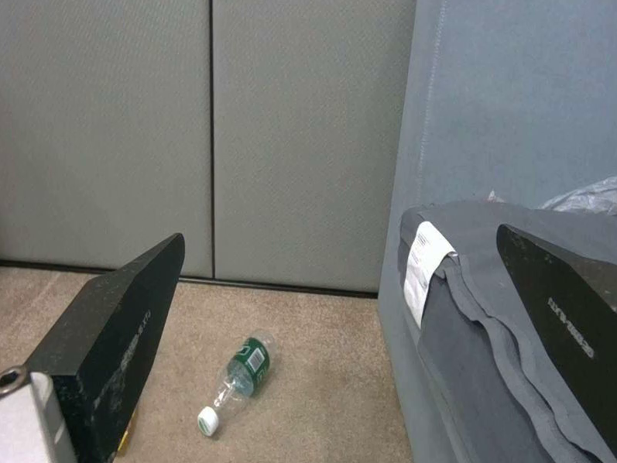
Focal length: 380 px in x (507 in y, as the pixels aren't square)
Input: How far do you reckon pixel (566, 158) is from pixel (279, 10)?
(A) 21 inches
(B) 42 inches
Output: A
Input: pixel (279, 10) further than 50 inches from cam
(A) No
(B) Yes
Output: A
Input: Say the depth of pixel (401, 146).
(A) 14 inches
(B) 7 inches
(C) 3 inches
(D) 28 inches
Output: D
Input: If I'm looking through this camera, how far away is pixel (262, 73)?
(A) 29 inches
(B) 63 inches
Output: A
